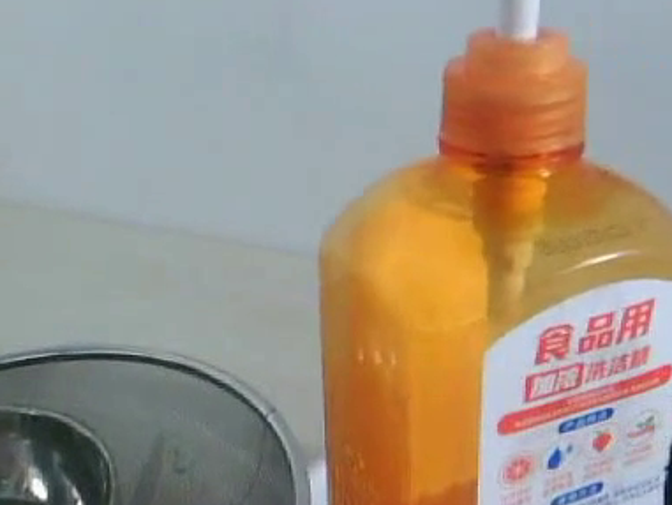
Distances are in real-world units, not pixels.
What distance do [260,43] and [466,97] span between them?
1.388ft

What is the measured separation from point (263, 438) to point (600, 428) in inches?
6.88

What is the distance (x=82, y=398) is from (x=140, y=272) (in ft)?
0.866

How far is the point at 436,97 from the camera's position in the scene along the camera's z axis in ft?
1.857

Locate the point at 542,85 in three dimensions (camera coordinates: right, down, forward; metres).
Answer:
(0.048, -0.039, 0.202)

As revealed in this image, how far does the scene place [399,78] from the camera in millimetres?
572

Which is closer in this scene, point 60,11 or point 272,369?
point 272,369

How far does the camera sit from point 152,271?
66.3cm

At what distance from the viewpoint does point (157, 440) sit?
1.327 ft

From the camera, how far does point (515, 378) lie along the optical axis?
19.9cm

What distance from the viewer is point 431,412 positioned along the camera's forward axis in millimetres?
203

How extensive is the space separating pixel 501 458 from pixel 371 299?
0.048 metres

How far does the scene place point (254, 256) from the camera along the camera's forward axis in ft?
2.226

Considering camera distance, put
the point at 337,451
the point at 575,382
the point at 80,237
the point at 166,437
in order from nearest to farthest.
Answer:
the point at 575,382 < the point at 337,451 < the point at 166,437 < the point at 80,237

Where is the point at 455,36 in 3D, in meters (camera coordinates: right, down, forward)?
(0.075, -0.136, 0.543)

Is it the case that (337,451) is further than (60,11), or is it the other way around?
(60,11)

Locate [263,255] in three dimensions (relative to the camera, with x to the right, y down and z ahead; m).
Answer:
(-0.057, 0.002, 0.681)

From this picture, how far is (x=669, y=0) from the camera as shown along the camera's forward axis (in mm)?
478

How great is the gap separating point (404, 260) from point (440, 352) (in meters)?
0.025

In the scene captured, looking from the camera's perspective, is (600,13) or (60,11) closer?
(600,13)

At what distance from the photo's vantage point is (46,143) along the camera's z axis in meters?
0.743

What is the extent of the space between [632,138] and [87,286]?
1.285ft

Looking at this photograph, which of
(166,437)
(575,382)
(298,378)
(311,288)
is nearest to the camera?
(575,382)
